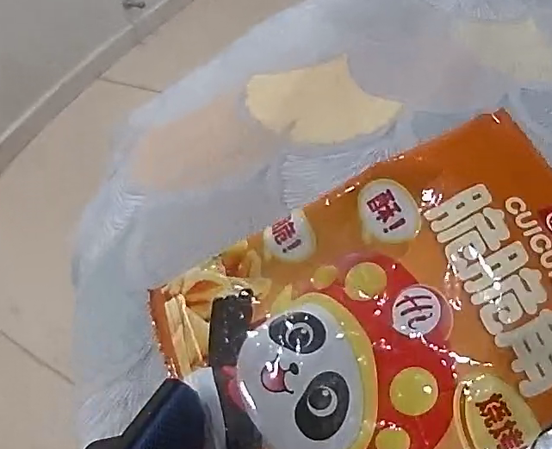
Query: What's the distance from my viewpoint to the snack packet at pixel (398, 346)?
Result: Approx. 106 mm.
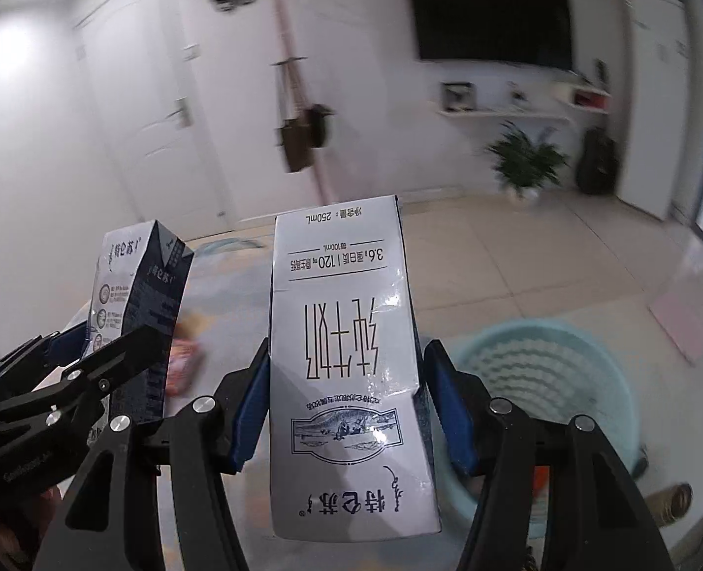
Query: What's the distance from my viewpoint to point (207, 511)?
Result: Approx. 42 mm.
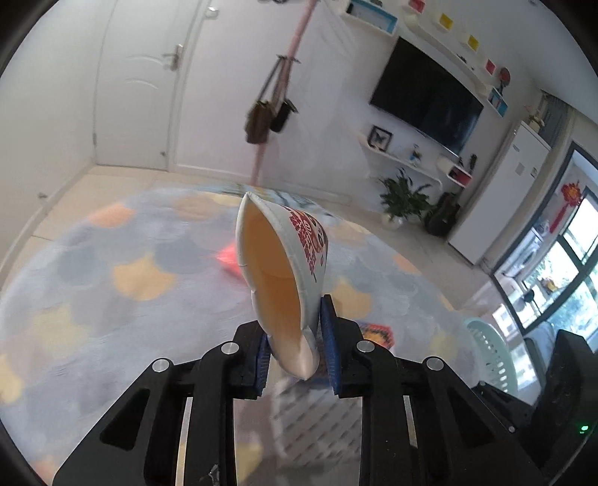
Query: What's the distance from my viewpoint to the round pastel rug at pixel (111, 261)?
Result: Approx. 153 mm.
